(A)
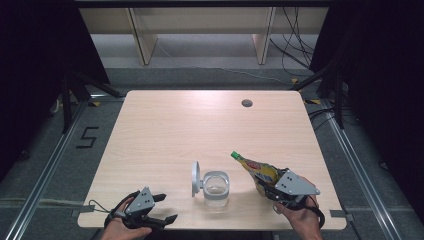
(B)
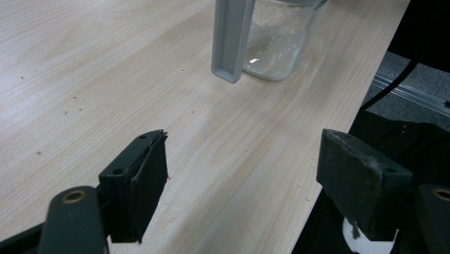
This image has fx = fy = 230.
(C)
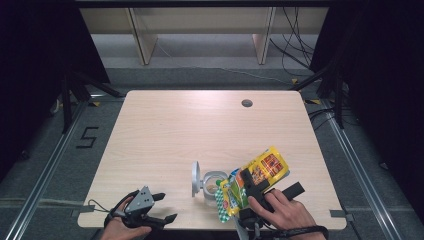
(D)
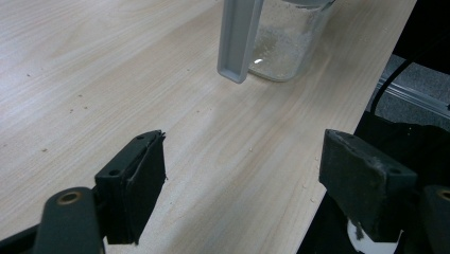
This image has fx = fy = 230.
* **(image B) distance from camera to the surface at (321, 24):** 257 mm
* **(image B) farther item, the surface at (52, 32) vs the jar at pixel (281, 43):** the surface at (52, 32)
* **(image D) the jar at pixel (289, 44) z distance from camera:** 168 mm
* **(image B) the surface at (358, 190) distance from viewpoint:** 74 mm
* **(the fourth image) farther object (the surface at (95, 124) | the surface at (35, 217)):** the surface at (95, 124)
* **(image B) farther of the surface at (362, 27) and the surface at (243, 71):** the surface at (362, 27)
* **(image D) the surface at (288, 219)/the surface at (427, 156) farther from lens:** the surface at (427, 156)
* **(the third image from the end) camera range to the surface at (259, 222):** 134 mm
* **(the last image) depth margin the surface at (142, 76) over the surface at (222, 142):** 31 mm
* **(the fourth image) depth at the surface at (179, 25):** 239 mm
